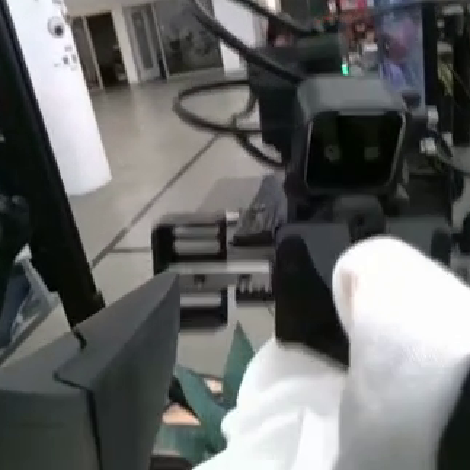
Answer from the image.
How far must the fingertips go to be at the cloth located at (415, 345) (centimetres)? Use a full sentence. The cloth located at (415, 345) sits 3.2 centimeters from the gripper's fingertips.
